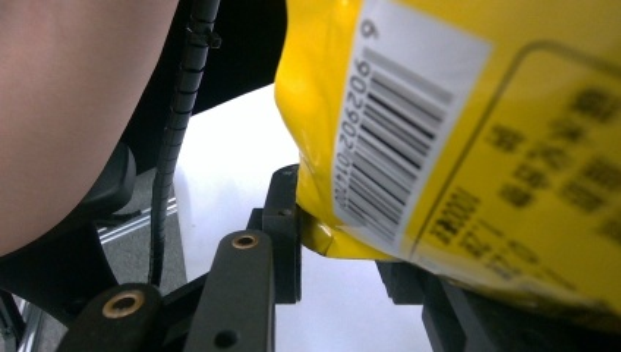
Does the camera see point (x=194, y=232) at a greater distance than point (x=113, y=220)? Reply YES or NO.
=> NO
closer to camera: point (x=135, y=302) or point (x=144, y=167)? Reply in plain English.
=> Point (x=135, y=302) is in front.
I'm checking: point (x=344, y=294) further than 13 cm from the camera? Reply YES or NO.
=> YES
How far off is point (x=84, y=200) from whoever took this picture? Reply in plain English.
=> Roughly 22.4 cm.
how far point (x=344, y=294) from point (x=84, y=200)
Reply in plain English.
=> roughly 19.3 cm
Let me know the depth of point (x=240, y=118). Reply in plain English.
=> It's roughly 36.7 cm from the lens.
